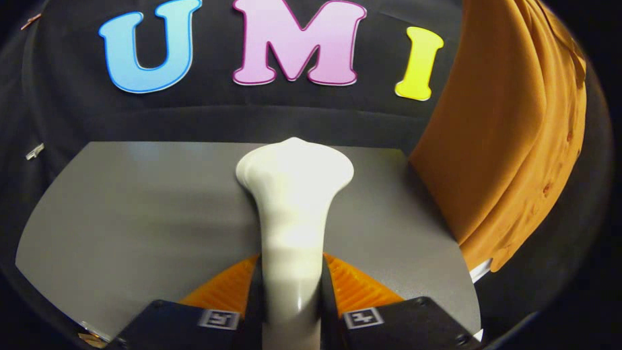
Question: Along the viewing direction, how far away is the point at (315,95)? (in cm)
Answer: 60.6 centimeters

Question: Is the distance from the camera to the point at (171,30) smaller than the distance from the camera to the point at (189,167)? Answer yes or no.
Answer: no

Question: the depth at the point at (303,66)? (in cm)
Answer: 53.1 centimeters

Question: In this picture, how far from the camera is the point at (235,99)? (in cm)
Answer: 55.1 centimeters

